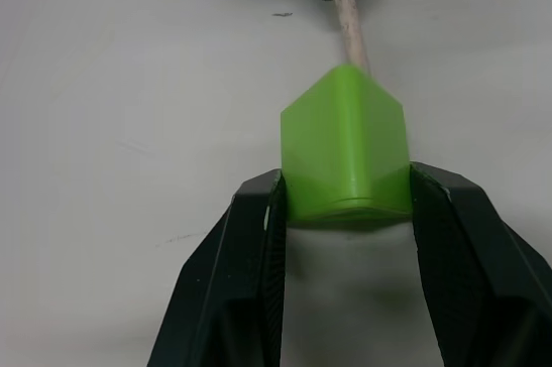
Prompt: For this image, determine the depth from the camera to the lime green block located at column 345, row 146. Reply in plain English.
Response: Relative to the camera, the lime green block located at column 345, row 146 sits at a depth of 3.2in.

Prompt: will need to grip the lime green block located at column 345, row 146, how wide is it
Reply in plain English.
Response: The lime green block located at column 345, row 146 is roughly 1.2in across.

